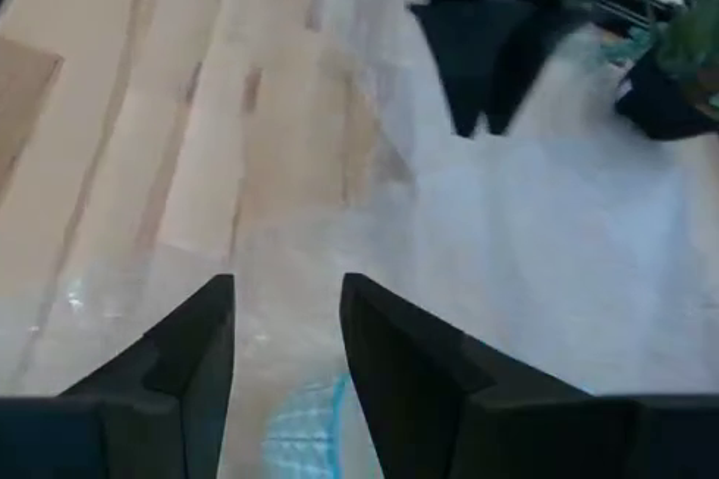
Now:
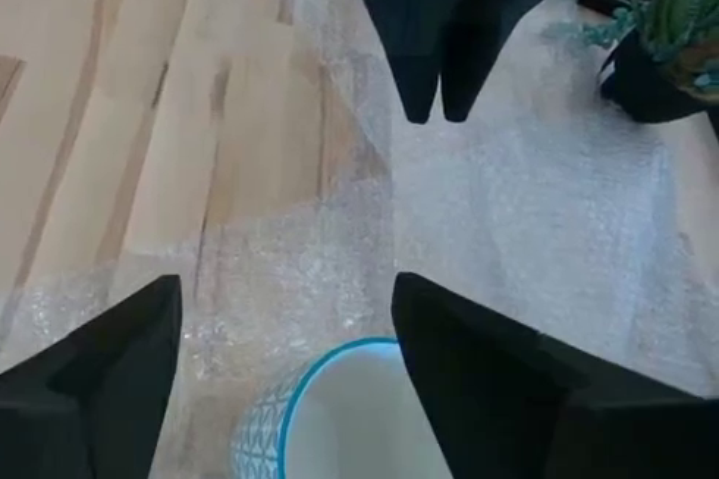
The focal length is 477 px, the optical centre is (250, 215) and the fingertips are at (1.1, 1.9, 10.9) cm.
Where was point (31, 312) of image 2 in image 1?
[69, 299]
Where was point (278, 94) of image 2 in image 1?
[306, 98]
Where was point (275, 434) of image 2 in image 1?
[324, 416]
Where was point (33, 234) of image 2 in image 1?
[70, 226]
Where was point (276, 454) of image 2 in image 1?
[327, 436]
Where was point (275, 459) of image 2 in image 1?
[325, 440]
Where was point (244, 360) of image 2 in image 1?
[274, 354]
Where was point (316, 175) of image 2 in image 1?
[341, 178]
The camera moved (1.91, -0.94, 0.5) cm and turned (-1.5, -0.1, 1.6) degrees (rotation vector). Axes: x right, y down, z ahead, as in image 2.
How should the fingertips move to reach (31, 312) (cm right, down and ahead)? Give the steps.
In image 1: (69, 299)
Lens distortion: small
With the camera's turn undone = (69, 299) rotated by (1.5, 0.1, -1.6) degrees = (73, 291)
Parallax in x = 73 - 31 = 42 px
Pixels from centre = 73 - 250 = -177 px
Depth = (focal length * move right - pixels from centre * move ahead) / parallax = (477 * 1.91 - (-177) * 0.5) / 42 = (911.07 - (-88.5)) / 42 = 999.57 / 42 = 23.8 cm
Right of the camera = (x - centre x) * depth / focal length = (31 - 250) * 23.8 / 477 = -10.9 cm
Down from the camera = (y - centre y) * depth / focal length = (312 - 215) * 23.8 / 477 = 4.8 cm
Offset = (right, down, depth) - fingertips = (-10.9, 4.8, 23.8) - (1.1, 1.9, 10.9) = (-12.0, 2.9, 12.9) cm
Between the fingers? no
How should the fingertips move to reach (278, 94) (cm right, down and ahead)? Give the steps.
In image 1: (306, 98)
Lens distortion: small
With the camera's turn undone = (306, 98) rotated by (1.5, 0.1, -1.6) degrees = (304, 83)
Parallax in x = 304 - 278 = 26 px
Pixels from centre = 304 - 250 = 54 px
Depth = (focal length * move right - pixels from centre * move ahead) / parallax = (477 * 1.91 - 54 * 0.5) / 26 = (911.07 - 27) / 26 = 884.07 / 26 = 34.0 cm
Right of the camera = (x - centre x) * depth / focal length = (278 - 250) * 34.0 / 477 = 2.0 cm
Down from the camera = (y - centre y) * depth / focal length = (94 - 215) * 34.0 / 477 = -8.6 cm
Offset = (right, down, depth) - fingertips = (2.0, -8.6, 34.0) - (1.1, 1.9, 10.9) = (0.9, -10.5, 23.1) cm
Between the fingers? no
